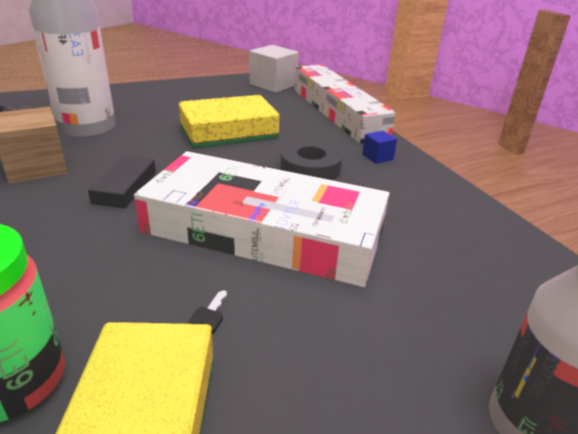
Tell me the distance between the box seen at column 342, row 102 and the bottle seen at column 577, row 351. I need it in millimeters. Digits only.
445
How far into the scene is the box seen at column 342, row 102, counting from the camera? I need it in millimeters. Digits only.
600
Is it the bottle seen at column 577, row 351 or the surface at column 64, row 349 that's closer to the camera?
bottle seen at column 577, row 351
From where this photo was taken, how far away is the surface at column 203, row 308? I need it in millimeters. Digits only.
334
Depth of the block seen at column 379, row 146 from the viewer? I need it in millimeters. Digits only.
527
